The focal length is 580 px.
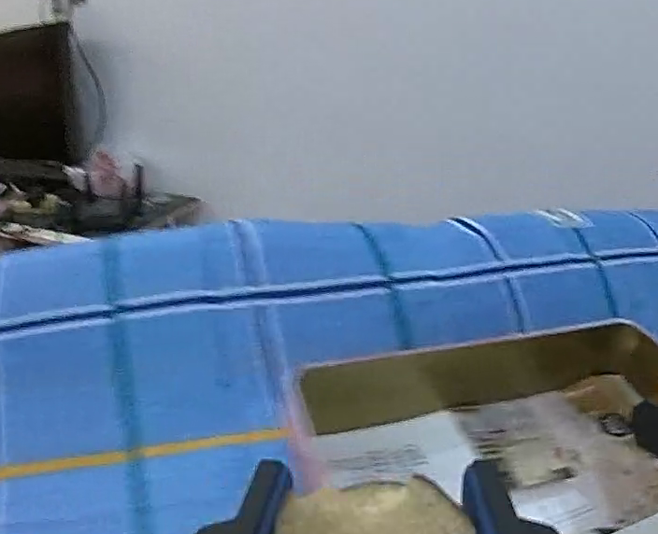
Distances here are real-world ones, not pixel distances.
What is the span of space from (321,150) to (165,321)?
1167mm

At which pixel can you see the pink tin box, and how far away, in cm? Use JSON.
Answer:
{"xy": [477, 367], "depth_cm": 27.5}

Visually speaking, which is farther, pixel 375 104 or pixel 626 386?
pixel 375 104

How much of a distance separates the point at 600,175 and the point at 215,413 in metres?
1.141

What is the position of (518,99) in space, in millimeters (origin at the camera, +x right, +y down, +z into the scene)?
(410, -381, 1184)

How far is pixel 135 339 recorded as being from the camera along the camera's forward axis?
0.290 m

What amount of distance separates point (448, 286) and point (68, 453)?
0.232 m

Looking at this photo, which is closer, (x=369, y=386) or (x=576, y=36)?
(x=369, y=386)

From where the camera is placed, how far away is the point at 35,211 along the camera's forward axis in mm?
1466

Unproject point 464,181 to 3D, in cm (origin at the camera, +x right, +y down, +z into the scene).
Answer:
(31.4, -20.4, 130.5)

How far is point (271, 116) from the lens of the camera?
1.434 m

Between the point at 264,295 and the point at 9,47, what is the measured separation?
5.576 ft

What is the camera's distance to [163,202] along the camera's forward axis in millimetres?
1586

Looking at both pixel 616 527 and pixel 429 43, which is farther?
pixel 429 43

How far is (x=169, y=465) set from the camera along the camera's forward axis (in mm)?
250

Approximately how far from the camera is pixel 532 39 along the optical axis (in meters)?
1.120

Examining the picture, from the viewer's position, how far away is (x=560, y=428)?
0.908 feet

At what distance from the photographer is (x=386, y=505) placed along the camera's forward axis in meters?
0.096
